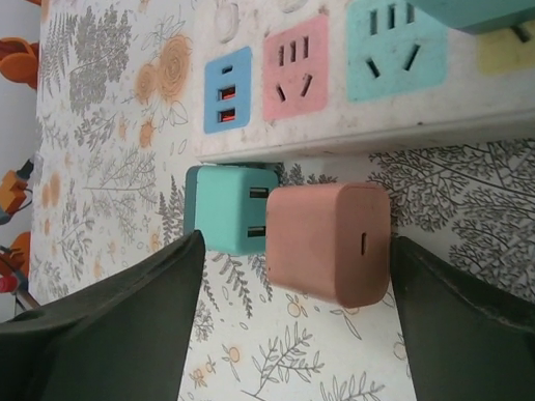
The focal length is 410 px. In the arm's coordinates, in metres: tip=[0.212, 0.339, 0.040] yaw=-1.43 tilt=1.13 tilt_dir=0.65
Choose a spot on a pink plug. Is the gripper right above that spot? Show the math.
Pink plug: at (330, 241)
Where the gripper would land: (297, 245)
Error right in the picture ≈ 0.015 m
Error up in the picture ≈ 0.002 m
Picture right, in the arm's axes = (cos(yaw), sin(yaw)) = (cos(-1.43), sin(-1.43)) = (0.140, -0.990)
Picture up, in the arm's axes = (-sin(yaw), cos(yaw)) = (0.990, 0.140)
Move = error right * picture right + error up * picture up = 0.015 * (0.140, -0.990) + 0.002 * (0.990, 0.140) = (0.004, -0.015) m
Target = tip + move = (0.212, 0.339) + (0.004, -0.015) = (0.216, 0.324) m
Distance to move = sqrt(0.004^2 + (-0.015)^2) = 0.016 m
Lined up (within 0.02 m)? 0.016 < 0.02, so yes
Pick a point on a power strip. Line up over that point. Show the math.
Power strip: at (423, 101)
Where the gripper would land: (297, 245)
Error right in the picture ≈ 0.052 m
Error up in the picture ≈ 0.043 m
Picture right, in the arm's axes = (cos(yaw), sin(yaw)) = (cos(-1.43), sin(-1.43)) = (0.140, -0.990)
Picture up, in the arm's axes = (-sin(yaw), cos(yaw)) = (0.990, 0.140)
Move = error right * picture right + error up * picture up = 0.052 * (0.140, -0.990) + 0.043 * (0.990, 0.140) = (0.050, -0.045) m
Target = tip + move = (0.212, 0.339) + (0.050, -0.045) = (0.262, 0.294) m
Distance to move = sqrt(0.050^2 + (-0.045)^2) = 0.067 m
Lined up to begin with (within 0.02 m)? 0.067 >= 0.02, so no
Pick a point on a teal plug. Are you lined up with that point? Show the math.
Teal plug: at (224, 208)
Where the gripper would land: (297, 245)
Error right in the picture ≈ -0.049 m
Error up in the picture ≈ 0.013 m
Picture right, in the arm's axes = (cos(yaw), sin(yaw)) = (cos(-1.43), sin(-1.43)) = (0.140, -0.990)
Picture up, in the arm's axes = (-sin(yaw), cos(yaw)) = (0.990, 0.140)
Move = error right * picture right + error up * picture up = -0.049 * (0.140, -0.990) + 0.013 * (0.990, 0.140) = (0.006, 0.050) m
Target = tip + move = (0.212, 0.339) + (0.006, 0.050) = (0.218, 0.389) m
Distance to move = sqrt(0.006^2 + 0.050^2) = 0.050 m
Lined up (within 0.02 m)? 0.050 >= 0.02, so no
